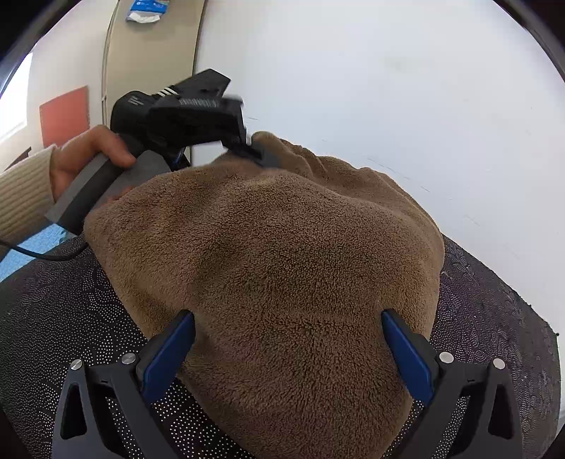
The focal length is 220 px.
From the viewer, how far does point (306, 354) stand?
0.090 meters

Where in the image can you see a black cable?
(42, 255)

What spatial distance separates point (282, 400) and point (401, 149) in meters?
0.449

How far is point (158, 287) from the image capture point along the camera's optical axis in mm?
102

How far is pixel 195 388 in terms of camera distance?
8.7 cm

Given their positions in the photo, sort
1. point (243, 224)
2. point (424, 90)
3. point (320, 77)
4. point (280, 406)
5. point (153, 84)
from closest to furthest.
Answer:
point (280, 406) → point (243, 224) → point (424, 90) → point (320, 77) → point (153, 84)

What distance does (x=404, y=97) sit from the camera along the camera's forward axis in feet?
0.994

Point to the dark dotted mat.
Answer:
[71, 335]

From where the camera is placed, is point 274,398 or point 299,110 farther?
point 299,110

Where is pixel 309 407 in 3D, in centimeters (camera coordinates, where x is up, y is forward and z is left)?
(-7.2, 7.8, -1.1)

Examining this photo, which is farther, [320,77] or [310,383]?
[320,77]

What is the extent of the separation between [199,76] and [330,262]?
19.5cm

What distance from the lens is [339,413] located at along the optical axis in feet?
0.251

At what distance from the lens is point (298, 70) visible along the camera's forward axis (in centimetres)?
40.8

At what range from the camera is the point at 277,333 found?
0.093 metres

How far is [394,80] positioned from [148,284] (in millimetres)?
497

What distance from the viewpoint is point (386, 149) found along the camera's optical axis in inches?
14.97

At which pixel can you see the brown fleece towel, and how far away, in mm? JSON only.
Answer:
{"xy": [283, 268], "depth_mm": 106}

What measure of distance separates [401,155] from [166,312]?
17.87 inches

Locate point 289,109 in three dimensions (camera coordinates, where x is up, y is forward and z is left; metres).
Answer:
(0.352, 0.478, -0.011)
